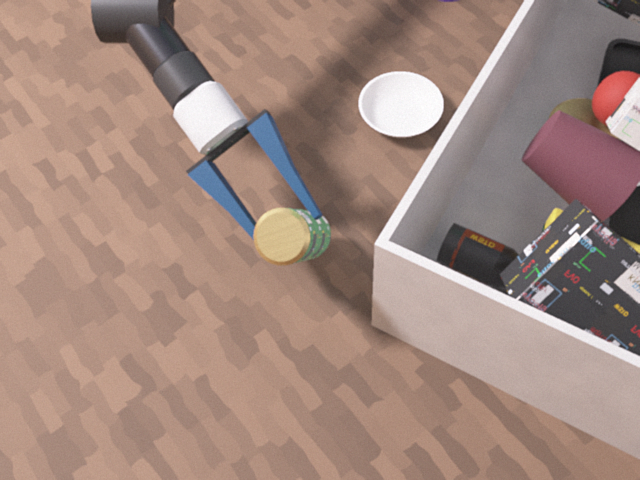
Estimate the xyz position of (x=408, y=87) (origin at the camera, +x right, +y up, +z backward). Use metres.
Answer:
(0.112, 0.193, -0.924)

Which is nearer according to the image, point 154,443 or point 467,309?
point 467,309

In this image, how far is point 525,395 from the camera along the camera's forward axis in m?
0.713

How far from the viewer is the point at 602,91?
811mm

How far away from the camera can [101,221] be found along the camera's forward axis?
0.857 metres

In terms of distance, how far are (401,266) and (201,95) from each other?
0.868ft

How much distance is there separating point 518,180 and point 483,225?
7.7 cm

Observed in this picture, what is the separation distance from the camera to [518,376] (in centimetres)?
68.7

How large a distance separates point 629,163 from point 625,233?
0.121 m

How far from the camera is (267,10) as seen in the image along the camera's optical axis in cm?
102.5

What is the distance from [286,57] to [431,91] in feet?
0.671

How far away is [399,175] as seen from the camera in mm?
871

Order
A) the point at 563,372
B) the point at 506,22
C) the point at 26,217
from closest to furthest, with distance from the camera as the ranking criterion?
the point at 563,372
the point at 26,217
the point at 506,22

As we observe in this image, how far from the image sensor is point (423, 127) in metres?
0.892

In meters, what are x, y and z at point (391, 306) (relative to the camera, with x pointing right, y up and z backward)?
(0.070, -0.065, -0.712)

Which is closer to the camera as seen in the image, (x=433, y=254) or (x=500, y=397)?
(x=500, y=397)

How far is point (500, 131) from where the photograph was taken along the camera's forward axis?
89.4 cm
